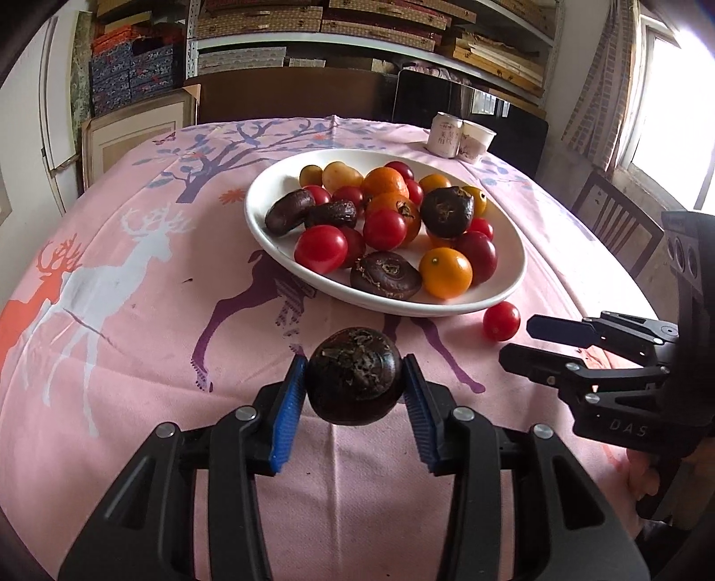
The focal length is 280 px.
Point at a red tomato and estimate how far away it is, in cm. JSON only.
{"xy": [321, 246], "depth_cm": 15.7}
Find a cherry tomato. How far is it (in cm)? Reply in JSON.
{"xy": [385, 229], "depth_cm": 17.8}
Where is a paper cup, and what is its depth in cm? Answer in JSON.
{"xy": [475, 140], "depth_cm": 45.9}
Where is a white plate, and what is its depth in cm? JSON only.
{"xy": [276, 180], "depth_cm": 24.8}
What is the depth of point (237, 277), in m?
0.19
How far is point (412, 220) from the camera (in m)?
0.20
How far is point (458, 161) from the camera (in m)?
0.49
